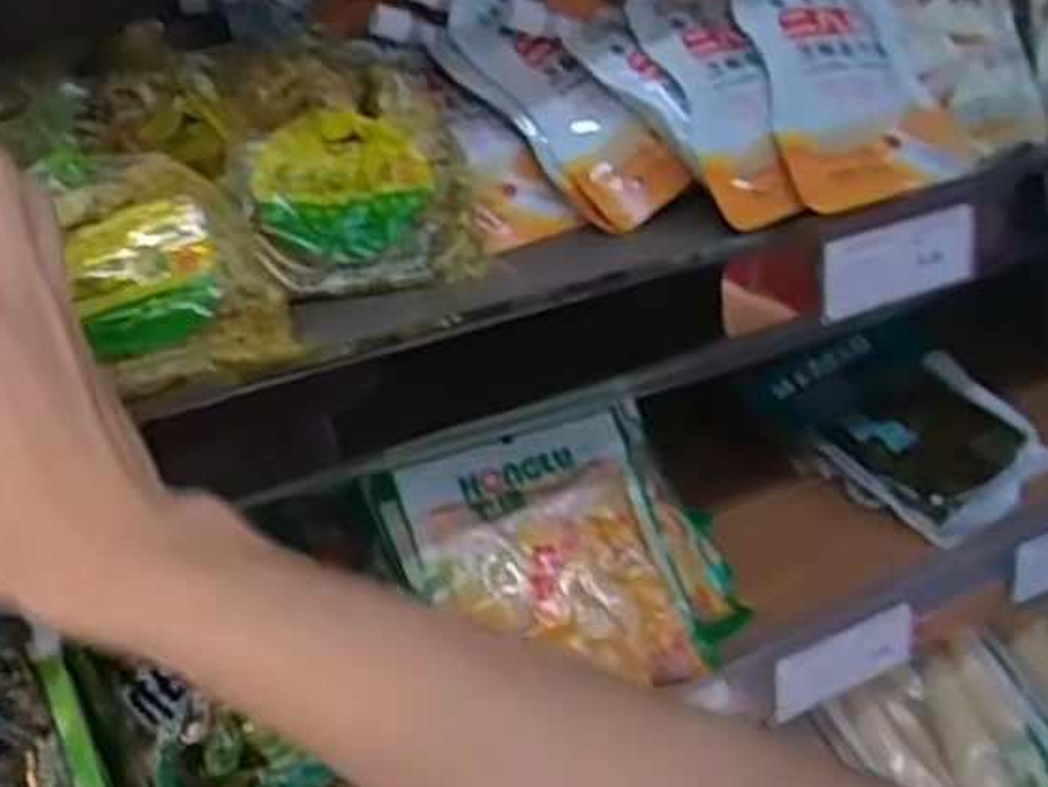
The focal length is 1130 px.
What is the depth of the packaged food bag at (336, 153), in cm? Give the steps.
Edges: (224, 179), (471, 179)
Actual size ≈ 12.1 cm
Size in pixels = 471 − 224 = 247 px
Depth = focal length × actual size ÷ size in pixels = 1130 × 12.1 ÷ 247 = 55.4 cm
